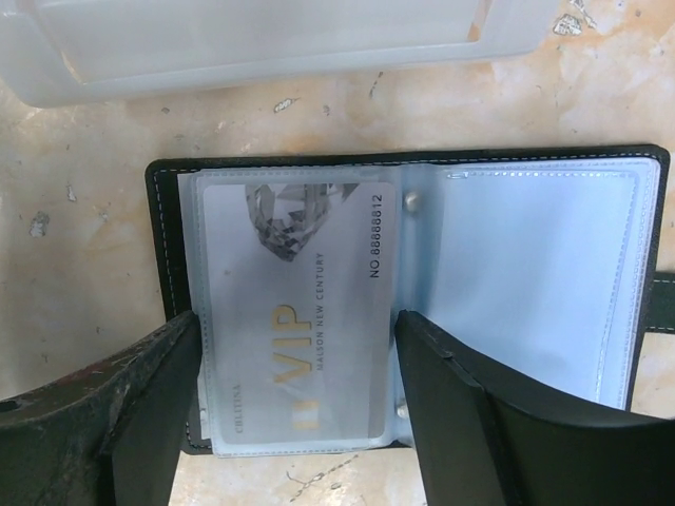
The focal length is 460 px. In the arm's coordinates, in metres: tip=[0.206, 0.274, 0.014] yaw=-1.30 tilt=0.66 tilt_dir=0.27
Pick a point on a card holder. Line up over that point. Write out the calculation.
Card holder: at (527, 224)
Where the gripper would land: (300, 318)
Offset right in the picture ≈ 0.069 m
Offset up in the picture ≈ 0.033 m
Picture right, in the arm's axes = (cos(yaw), sin(yaw)) = (cos(-1.30), sin(-1.30)) = (0.267, -0.964)
Picture up, in the arm's axes = (-sin(yaw), cos(yaw)) = (0.964, 0.267)
Move = offset right × picture right + offset up × picture up = 0.069 × (0.267, -0.964) + 0.033 × (0.964, 0.267) = (0.050, -0.058) m
New position = tip + move = (0.206, 0.274) + (0.050, -0.058) = (0.256, 0.216) m
Length of the move = √(0.050² + (-0.058)²) = 0.077 m
Lined up before the move (within 0.02 m)? 0.077 ≥ 0.02, so no
